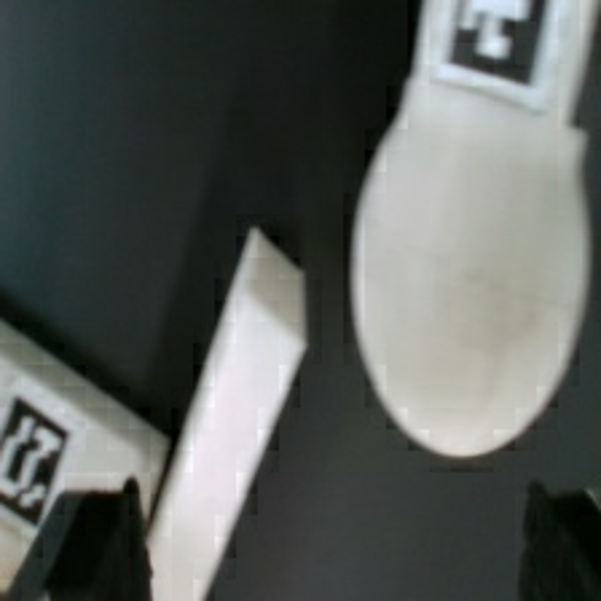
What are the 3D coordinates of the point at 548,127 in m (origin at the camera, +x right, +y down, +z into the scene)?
(0.055, -0.021, 0.095)

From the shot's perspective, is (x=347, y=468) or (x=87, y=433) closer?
(x=87, y=433)

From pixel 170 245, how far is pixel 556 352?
11.9 cm

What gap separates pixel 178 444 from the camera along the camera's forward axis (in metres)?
0.170

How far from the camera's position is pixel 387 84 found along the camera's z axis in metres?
0.139

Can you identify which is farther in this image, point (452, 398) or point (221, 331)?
point (221, 331)

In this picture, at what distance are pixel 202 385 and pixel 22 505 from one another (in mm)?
66

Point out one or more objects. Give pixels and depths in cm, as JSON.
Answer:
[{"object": "bulb", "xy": [457, 269], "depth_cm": 9.5}]

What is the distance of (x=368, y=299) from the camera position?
112mm

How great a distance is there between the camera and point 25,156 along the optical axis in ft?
0.461

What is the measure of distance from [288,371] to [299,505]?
6.5cm

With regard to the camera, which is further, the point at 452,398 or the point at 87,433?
the point at 87,433

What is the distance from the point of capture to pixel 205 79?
0.137 meters

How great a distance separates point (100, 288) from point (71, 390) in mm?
25

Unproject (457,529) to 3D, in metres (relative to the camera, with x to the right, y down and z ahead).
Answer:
(0.067, 0.058, 0.188)

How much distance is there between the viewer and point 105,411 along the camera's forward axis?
6.32 inches

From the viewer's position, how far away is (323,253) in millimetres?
153

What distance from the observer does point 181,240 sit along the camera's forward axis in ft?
0.492
